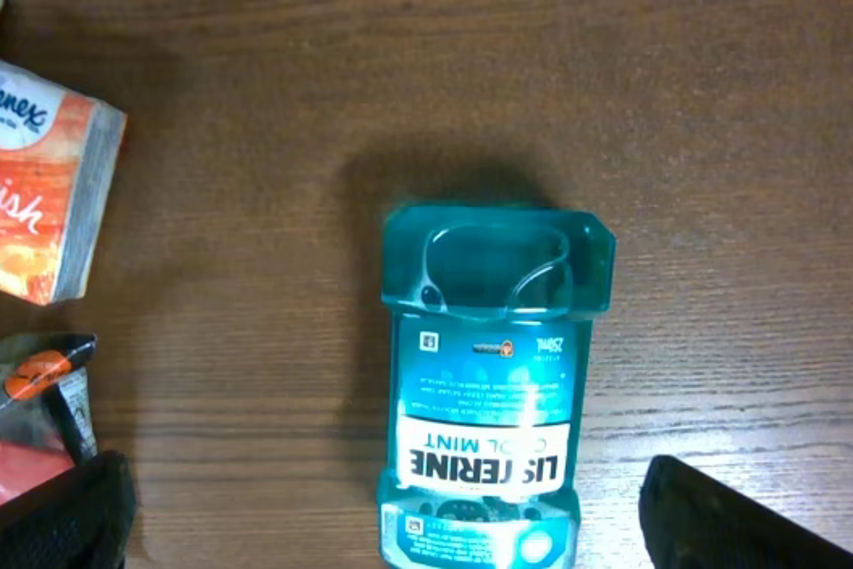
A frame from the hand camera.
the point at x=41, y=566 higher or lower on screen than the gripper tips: lower
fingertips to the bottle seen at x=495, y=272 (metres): 0.087
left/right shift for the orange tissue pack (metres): left: 0.119
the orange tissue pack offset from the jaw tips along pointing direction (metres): 0.103
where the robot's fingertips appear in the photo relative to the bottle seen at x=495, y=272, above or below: below
